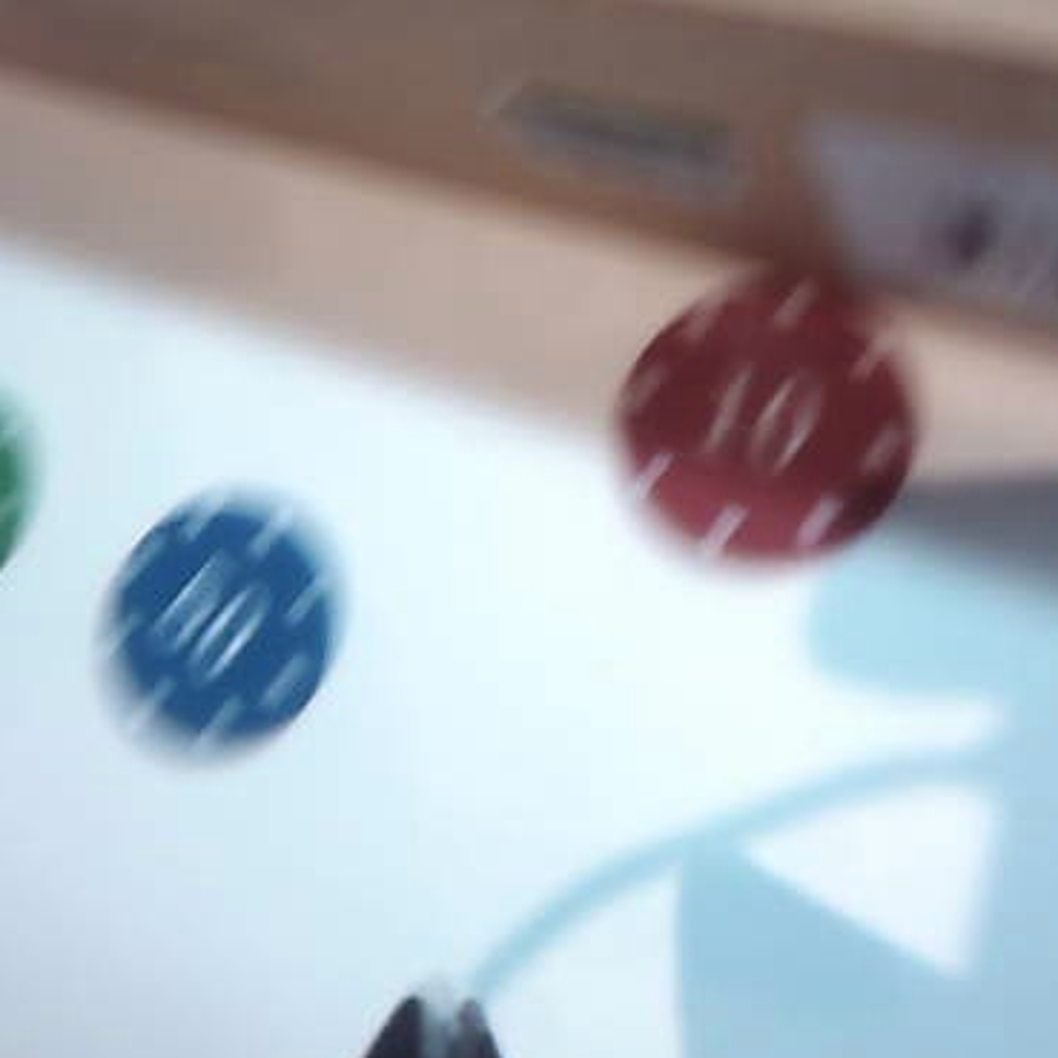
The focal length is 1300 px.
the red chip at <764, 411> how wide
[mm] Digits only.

36

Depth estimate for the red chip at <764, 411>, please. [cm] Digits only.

16.8

